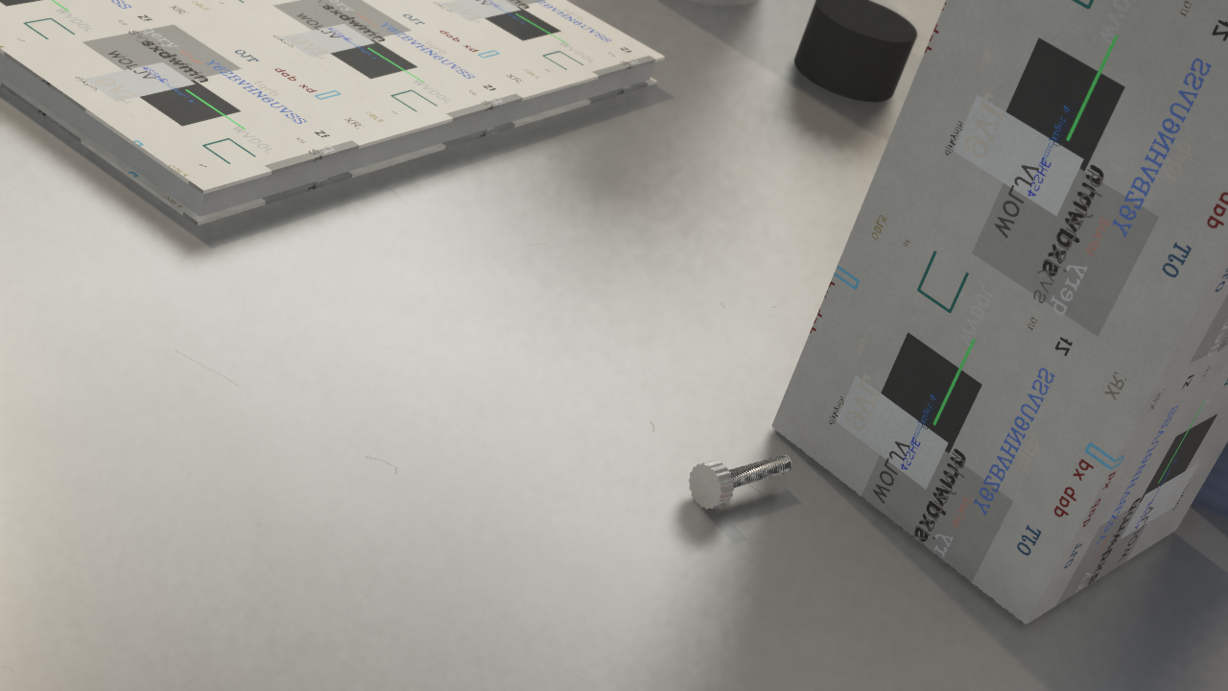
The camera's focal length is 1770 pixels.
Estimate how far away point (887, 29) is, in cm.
57.7
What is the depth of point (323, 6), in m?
0.496
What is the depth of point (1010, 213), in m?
0.343
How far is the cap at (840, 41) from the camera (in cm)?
57.3
